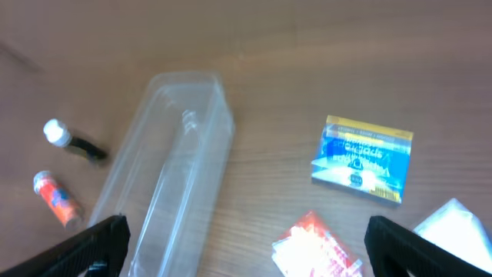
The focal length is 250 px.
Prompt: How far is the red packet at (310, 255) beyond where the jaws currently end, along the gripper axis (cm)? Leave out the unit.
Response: 13.8

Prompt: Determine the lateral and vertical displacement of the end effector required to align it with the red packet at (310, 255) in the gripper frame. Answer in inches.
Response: 3.1 to the right / 7.0 down

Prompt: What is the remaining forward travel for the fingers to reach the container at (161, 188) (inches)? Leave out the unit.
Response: 11.3

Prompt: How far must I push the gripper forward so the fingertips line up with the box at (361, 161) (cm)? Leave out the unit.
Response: 21.4

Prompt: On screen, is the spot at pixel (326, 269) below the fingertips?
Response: yes

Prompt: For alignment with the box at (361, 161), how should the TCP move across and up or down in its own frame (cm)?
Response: 15.4 to the right / 9.4 down

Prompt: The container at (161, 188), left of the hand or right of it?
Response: left

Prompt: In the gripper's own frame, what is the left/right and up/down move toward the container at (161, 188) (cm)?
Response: 14.5 to the left / 19.0 down

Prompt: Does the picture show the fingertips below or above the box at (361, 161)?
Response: below

